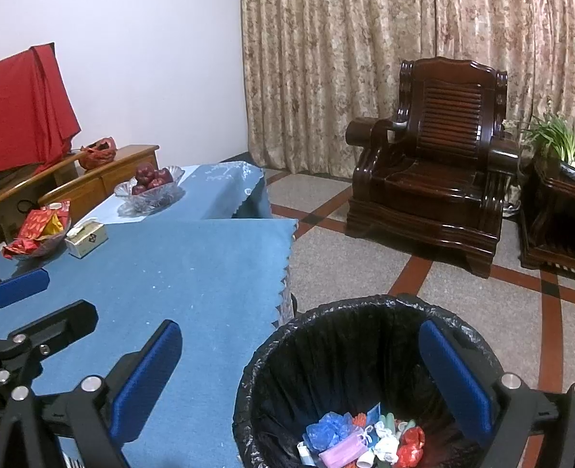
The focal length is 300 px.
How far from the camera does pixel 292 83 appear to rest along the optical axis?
2292mm

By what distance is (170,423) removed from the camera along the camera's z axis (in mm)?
306

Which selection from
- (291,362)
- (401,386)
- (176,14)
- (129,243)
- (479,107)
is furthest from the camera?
(176,14)

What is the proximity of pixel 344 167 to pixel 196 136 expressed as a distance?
50.92 inches

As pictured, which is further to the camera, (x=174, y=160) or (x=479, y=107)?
(x=174, y=160)

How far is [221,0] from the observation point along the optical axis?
2037 mm

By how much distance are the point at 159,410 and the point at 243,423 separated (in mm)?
134

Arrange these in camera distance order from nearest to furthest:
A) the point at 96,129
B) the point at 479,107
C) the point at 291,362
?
the point at 291,362 → the point at 479,107 → the point at 96,129

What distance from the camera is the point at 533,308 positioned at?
3.026 feet

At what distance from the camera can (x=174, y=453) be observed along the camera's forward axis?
10.49 inches

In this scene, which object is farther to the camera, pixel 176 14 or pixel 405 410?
pixel 176 14

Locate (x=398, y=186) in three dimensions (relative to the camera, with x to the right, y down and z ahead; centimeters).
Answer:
(51.9, -22.3, 130.7)

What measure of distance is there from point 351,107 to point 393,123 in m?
0.58

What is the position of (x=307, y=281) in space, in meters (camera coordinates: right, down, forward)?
(0.091, 0.213, 1.318)

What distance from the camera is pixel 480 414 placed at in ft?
0.20

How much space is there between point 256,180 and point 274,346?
97.2 centimetres

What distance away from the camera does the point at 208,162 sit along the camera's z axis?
8.337 feet

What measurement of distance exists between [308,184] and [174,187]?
1.54 m

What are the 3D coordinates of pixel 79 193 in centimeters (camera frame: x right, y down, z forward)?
(-113.9, -22.1, 130.7)

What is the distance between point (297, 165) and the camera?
2.64 m

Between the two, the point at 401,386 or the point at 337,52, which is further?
the point at 337,52

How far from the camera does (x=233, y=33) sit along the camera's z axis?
228.7 centimetres

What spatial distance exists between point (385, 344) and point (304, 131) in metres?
2.29
